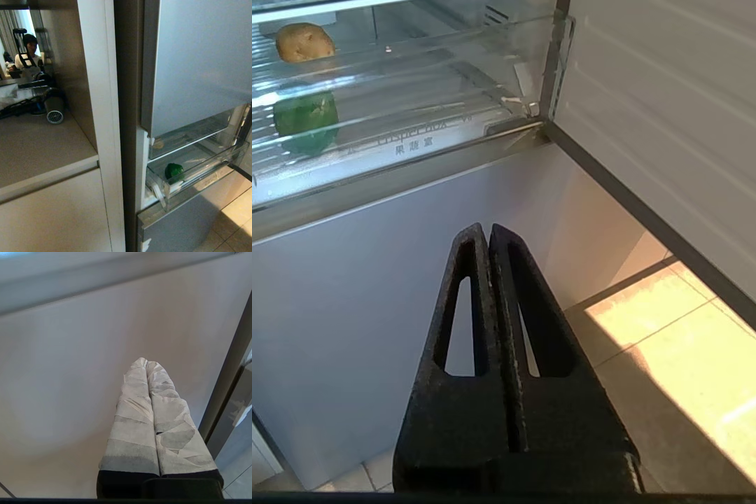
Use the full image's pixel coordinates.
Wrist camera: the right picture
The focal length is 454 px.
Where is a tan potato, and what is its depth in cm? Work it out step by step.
Pixel: (305, 41)
Opposite edges: (276, 46), (330, 37)
Size in pixels = sqrt((330 - 276)**2 + (46 - 37)**2) = 55 px
Physical size ~ 6.4 cm
Depth = focal length * physical size / size in pixels = 454 * 6.4 / 55 = 52.8 cm
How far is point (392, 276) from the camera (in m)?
0.71
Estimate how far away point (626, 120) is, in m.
0.56
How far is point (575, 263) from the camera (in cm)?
103.8
